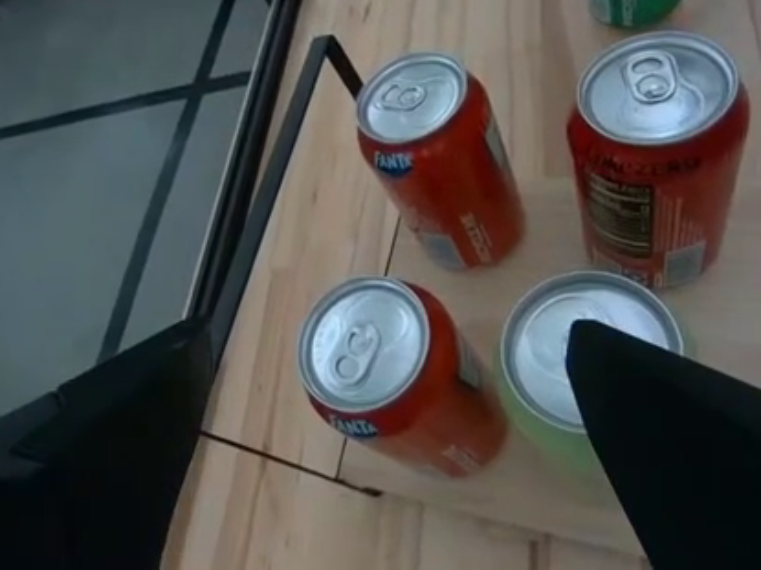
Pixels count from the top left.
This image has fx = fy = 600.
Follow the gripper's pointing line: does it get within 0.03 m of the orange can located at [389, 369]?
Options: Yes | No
No
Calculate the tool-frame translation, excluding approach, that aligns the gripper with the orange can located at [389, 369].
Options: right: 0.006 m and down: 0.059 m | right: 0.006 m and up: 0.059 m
right: 0.006 m and down: 0.059 m
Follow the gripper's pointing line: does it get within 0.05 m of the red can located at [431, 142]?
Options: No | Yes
Yes
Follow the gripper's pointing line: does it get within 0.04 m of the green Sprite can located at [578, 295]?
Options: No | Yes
No
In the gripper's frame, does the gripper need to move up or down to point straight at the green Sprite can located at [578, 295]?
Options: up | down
down
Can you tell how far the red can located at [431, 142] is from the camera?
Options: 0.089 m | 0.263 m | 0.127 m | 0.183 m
0.263 m
